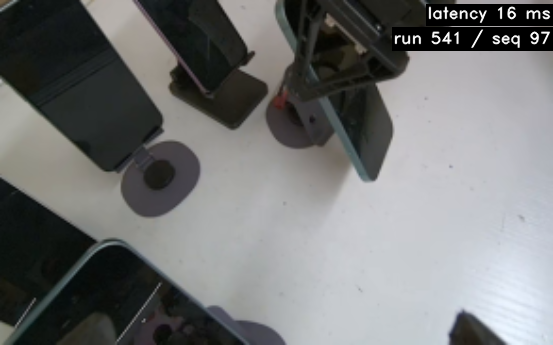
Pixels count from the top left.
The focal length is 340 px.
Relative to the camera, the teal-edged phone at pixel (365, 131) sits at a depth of 25 cm.
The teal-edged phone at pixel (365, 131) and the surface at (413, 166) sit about 11 cm from each other.
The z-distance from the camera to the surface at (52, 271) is 26 cm.
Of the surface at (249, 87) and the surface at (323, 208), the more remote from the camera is the surface at (249, 87).
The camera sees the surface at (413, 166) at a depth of 34 cm.
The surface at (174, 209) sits 36 cm from the camera.
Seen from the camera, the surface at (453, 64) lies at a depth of 39 cm.
